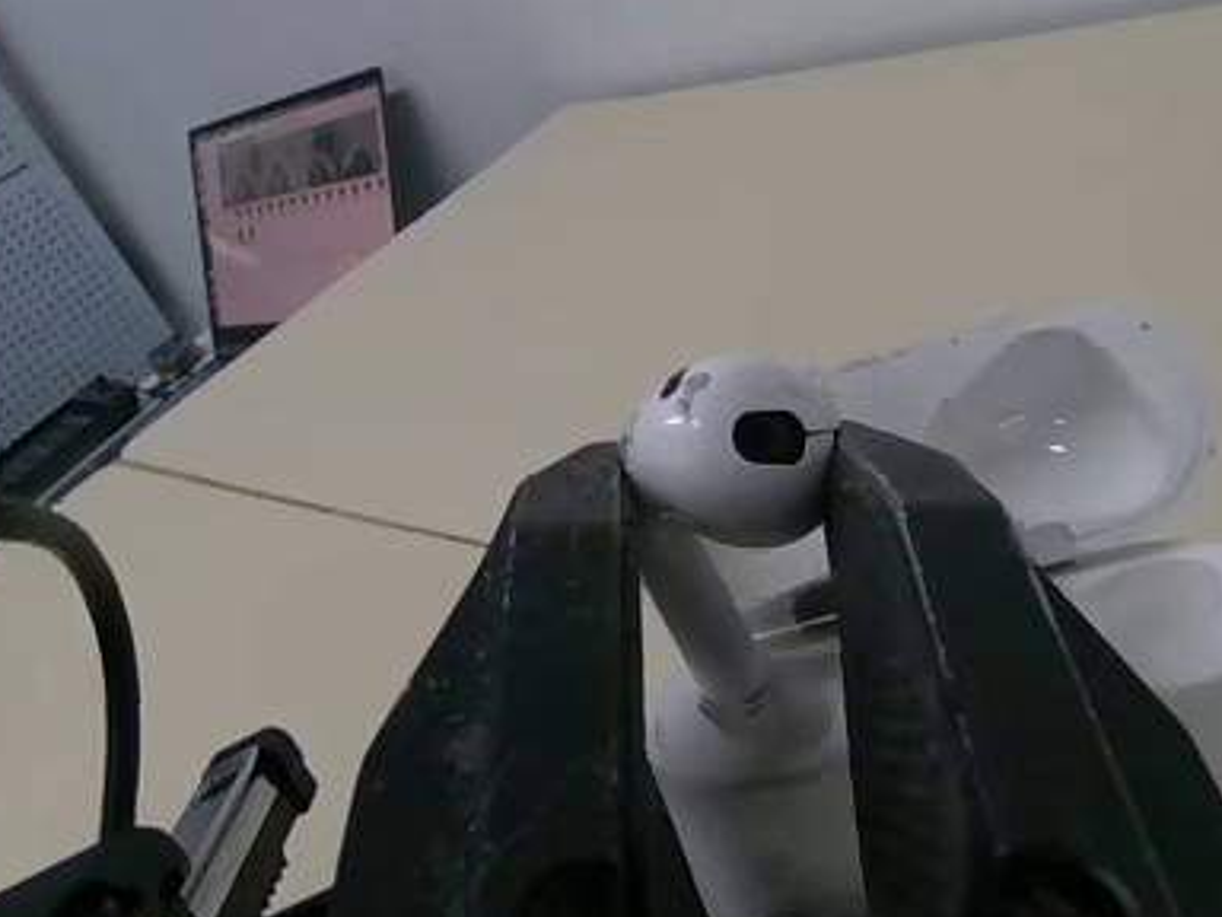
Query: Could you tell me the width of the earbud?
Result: 1.5 cm.
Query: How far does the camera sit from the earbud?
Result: 9.3 cm.
